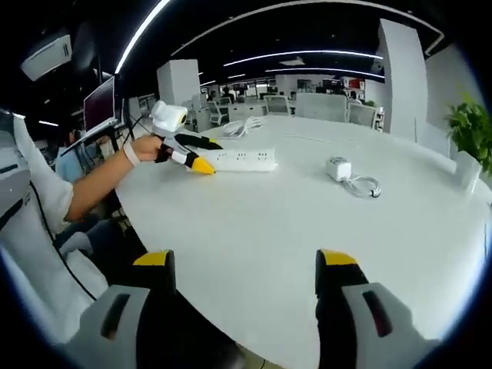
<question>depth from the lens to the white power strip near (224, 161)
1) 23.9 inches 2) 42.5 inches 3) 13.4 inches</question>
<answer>3</answer>
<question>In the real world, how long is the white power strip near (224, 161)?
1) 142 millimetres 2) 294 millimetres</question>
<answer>1</answer>
